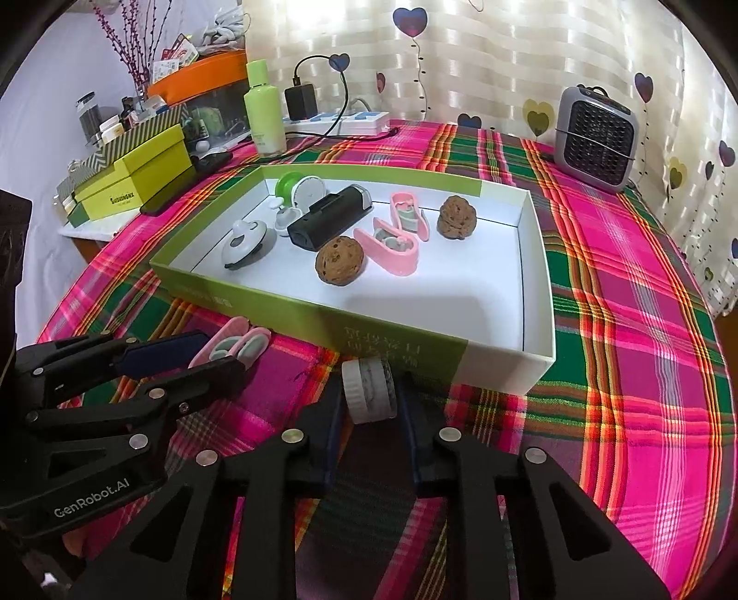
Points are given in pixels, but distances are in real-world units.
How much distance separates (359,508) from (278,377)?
0.074m

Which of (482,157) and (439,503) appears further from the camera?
(482,157)

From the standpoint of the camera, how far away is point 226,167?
0.351 m

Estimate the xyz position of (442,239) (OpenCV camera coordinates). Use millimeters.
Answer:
(53, -49, 191)

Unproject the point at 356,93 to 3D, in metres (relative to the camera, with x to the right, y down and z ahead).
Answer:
(-0.021, -0.445, 0.462)

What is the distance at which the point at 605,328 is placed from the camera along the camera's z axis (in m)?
0.132

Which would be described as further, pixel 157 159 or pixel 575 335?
pixel 157 159

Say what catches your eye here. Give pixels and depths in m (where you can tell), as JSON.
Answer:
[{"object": "green box", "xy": [397, 344], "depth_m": 0.114}, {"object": "plaid tablecloth", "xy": [623, 333]}]

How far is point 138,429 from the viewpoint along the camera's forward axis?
6.6 centimetres

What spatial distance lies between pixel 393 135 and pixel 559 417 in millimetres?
412

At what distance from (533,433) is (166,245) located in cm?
24.8

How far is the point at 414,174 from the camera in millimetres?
198

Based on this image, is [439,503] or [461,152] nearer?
[439,503]

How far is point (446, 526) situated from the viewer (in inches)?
3.36

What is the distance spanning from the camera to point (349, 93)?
46.8 cm

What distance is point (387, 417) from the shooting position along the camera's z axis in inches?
4.22

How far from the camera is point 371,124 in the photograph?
1.175 feet

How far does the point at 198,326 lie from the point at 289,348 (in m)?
0.071
